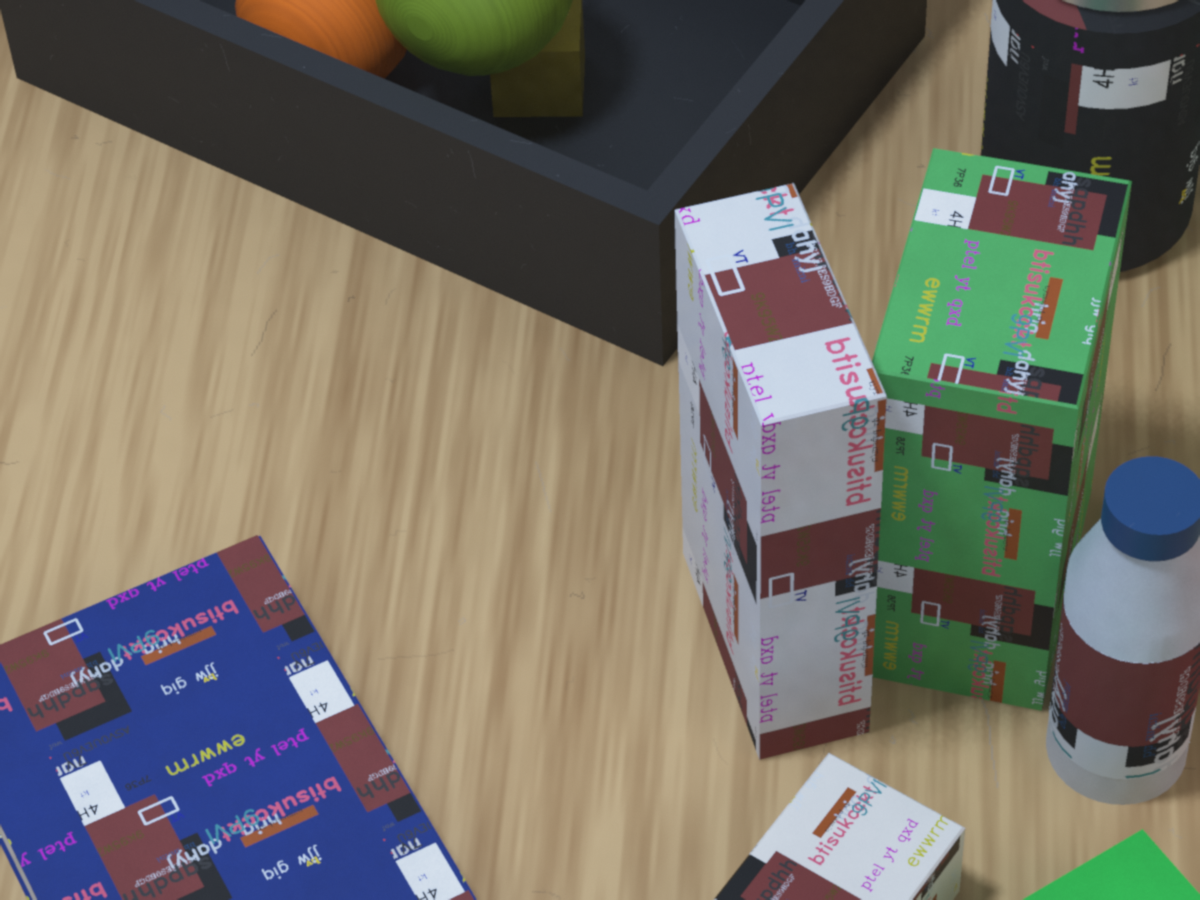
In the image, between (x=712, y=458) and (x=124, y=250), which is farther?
(x=124, y=250)

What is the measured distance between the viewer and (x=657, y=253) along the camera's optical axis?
1.146m

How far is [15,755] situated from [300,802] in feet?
0.312

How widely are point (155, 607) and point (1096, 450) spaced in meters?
0.326

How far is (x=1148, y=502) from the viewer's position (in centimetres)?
97.6

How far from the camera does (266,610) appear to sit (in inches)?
42.68

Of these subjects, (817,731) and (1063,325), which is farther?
(817,731)

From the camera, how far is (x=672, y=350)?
119.4cm

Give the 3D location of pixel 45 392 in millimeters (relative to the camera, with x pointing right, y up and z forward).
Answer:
(-202, 21, 1194)

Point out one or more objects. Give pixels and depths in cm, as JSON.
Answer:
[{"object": "bottle", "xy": [1130, 639], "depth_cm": 99.7}]

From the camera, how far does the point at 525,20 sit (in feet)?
3.913

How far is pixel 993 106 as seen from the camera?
46.40 inches

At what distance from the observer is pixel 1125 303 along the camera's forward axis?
120.4 cm

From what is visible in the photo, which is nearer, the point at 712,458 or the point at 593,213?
the point at 712,458

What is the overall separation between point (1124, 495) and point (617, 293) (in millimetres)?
258

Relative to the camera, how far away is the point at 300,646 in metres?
1.074

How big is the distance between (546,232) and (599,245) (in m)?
0.023

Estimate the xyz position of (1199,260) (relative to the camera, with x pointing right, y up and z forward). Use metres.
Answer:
(0.223, 0.070, 1.216)
